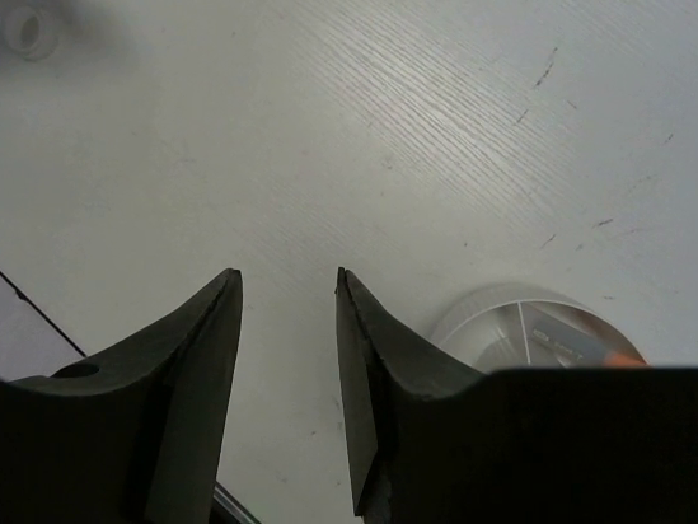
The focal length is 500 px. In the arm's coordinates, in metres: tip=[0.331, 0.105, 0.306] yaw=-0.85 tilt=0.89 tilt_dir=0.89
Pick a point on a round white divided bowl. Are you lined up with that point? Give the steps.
Round white divided bowl: at (505, 326)
Spot straight below the gripper: (372, 241)
Offset right in the picture ≈ 0.099 m
Offset up in the picture ≈ -0.054 m
Picture right, in the arm's axes = (cos(yaw), sin(yaw)) = (cos(-0.85), sin(-0.85)) = (0.660, -0.751)
Picture up, in the arm's axes = (-sin(yaw), cos(yaw)) = (0.751, 0.660)
Move = offset right × picture right + offset up × picture up = 0.099 × (0.660, -0.751) + (-0.054) × (0.751, 0.660) = (0.025, -0.110) m
Target = tip + move = (0.331, 0.105) + (0.025, -0.110) = (0.356, -0.005) m
Length of the move = √(0.025² + (-0.110)²) = 0.113 m
Lined up (within 0.02 m)? 0.113 ≥ 0.02, so no
